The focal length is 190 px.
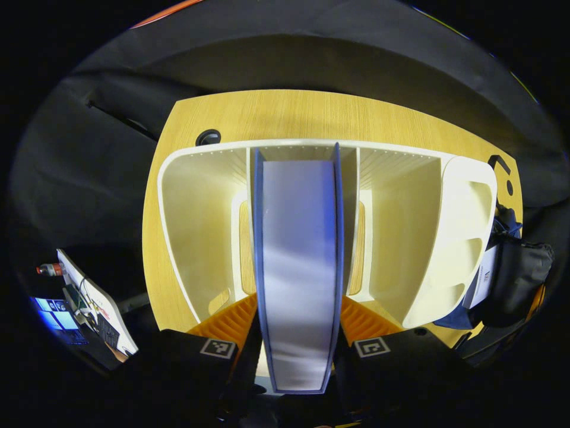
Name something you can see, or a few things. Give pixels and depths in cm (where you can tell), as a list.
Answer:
- round dark grommet [208,137]: 31.4 cm
- schoolbag [521,279]
- white bookshelf [193,226]: 18.2 cm
- book [300,261]: 9.9 cm

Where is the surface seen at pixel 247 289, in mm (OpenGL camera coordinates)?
(-63, -140, -285)

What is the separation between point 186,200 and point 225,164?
5.6cm

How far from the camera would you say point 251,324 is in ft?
0.317

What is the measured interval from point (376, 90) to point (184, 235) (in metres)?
0.424

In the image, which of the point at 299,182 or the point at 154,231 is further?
the point at 154,231

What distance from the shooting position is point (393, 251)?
216 mm

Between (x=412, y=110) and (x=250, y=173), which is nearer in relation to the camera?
(x=250, y=173)

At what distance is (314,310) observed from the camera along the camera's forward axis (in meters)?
0.095

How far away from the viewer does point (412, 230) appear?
16.8 centimetres

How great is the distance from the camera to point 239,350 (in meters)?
0.067

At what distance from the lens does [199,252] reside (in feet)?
0.632

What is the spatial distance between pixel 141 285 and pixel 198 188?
0.913 m

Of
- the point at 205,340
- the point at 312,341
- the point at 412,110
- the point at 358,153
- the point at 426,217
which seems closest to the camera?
the point at 205,340

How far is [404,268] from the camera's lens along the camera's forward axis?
0.586ft

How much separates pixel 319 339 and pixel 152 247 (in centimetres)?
35.9

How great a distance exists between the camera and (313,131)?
0.302m

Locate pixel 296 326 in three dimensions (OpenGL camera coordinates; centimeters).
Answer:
(0.6, -7.7, -9.5)
